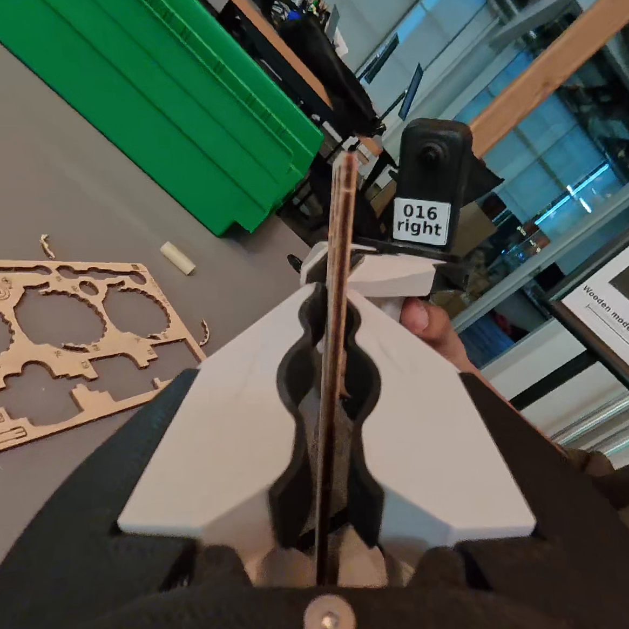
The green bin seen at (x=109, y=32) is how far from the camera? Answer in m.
0.326 meters.
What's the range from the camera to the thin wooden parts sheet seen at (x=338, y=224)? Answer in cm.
The thin wooden parts sheet seen at (x=338, y=224) sits about 11.5 centimeters away.
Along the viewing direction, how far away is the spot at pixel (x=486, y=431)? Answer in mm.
Approximately 78 millimeters.
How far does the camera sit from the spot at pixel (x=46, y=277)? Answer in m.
About 0.224 meters from the camera.
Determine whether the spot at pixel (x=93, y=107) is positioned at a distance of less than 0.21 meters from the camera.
No.
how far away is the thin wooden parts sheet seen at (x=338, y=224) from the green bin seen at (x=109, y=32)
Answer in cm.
It's about 31.4 centimeters.
